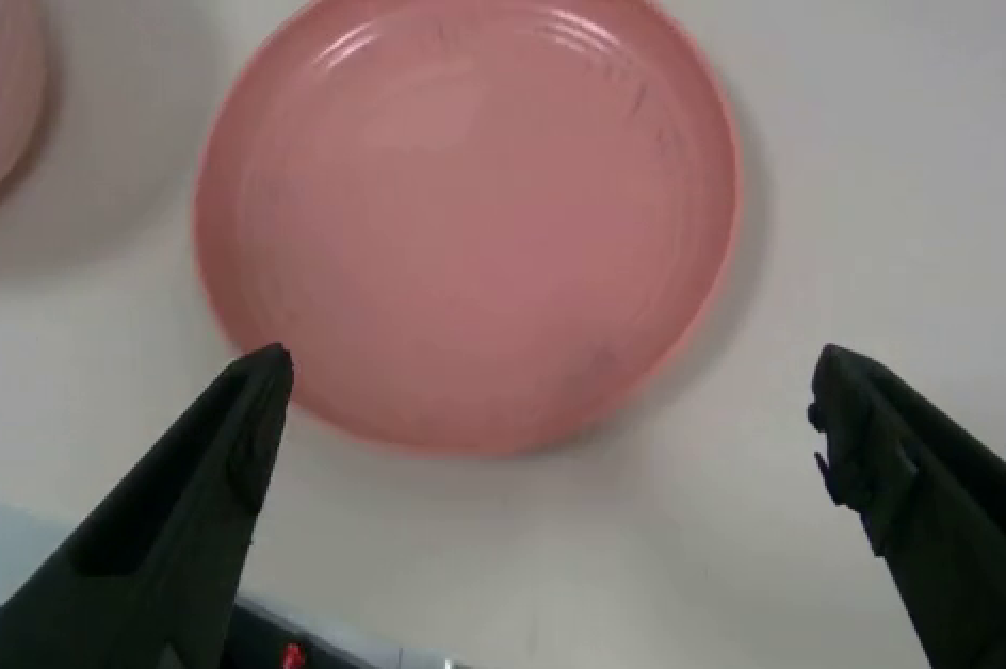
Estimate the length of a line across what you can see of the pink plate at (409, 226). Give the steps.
Actual span ≈ 16.6 cm
Opposite edges: (195, 226), (736, 226)
Span in pixels = 736 - 195 = 541 px
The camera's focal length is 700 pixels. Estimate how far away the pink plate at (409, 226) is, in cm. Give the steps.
Depth = focal length × actual span / span in pixels = 700 × 16.6 / 541 = 21.5 cm
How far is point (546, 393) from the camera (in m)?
0.21
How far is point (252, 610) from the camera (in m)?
0.21
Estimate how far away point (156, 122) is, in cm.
25.4
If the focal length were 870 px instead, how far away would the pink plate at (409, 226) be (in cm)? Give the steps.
Depth = focal length × actual span / span in pixels = 870 × 16.6 / 541 = 26.7 cm
